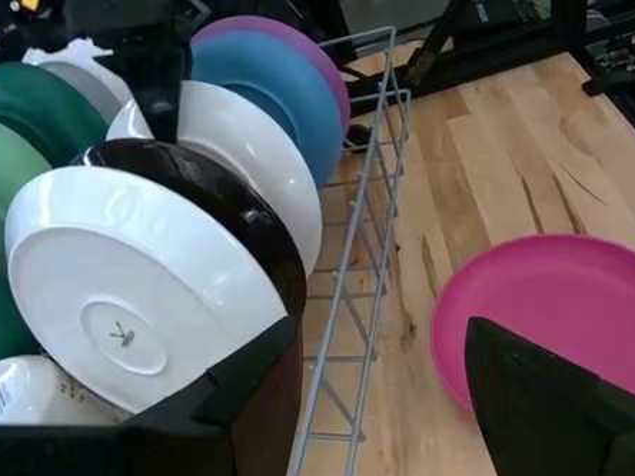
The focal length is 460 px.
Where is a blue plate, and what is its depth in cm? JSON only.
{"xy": [245, 62], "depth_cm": 43.0}
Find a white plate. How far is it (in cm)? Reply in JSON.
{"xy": [146, 295], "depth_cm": 27.6}
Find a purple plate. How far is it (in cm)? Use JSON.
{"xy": [253, 23], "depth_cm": 43.8}
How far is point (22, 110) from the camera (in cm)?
47.3
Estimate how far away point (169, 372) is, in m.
0.309
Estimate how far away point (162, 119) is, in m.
0.346
